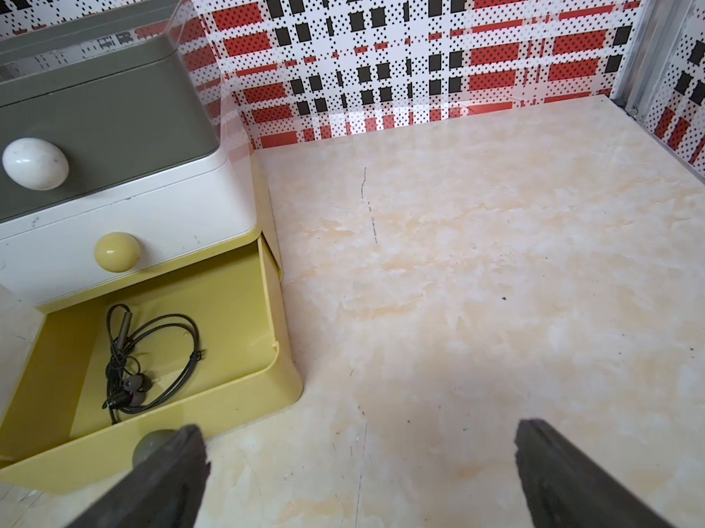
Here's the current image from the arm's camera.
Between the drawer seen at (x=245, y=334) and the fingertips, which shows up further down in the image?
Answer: The fingertips.
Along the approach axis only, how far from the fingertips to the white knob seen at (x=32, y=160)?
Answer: 13.3cm.
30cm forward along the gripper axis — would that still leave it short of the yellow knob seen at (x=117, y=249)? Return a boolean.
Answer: False
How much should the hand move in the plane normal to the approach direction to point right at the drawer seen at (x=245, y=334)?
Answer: 10.8cm to the left; 10.8cm down.
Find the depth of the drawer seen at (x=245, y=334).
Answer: 31.1cm.
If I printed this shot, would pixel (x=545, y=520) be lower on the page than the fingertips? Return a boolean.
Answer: True.
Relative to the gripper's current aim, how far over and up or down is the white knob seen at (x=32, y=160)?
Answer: 19.3cm to the left; 5.1cm up.
